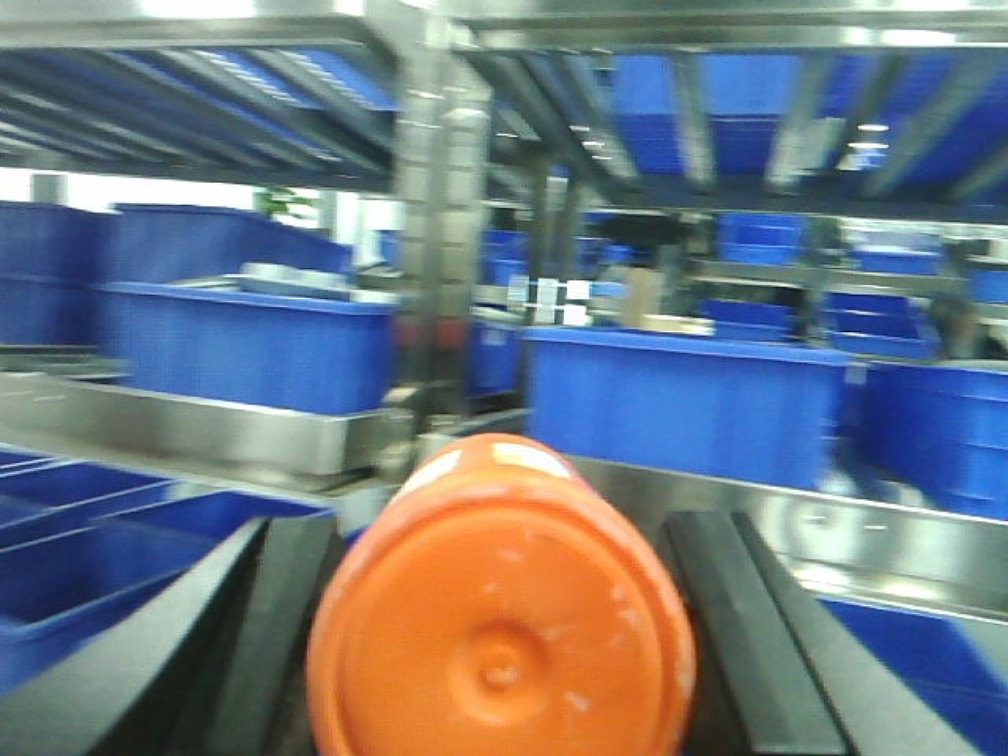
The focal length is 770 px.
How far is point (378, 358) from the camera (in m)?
1.053
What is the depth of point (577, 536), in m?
0.090
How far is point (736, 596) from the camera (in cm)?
9.3
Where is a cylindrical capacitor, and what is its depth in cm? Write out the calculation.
Pixel: (500, 678)
Edges: (323, 594), (679, 594)
Span in pixels = 679 − 323 = 356 px
Physical span ≈ 4.2 cm
Distance from the camera = focal length × physical span ÷ span in pixels = 770 × 4.2 ÷ 356 = 9.1 cm
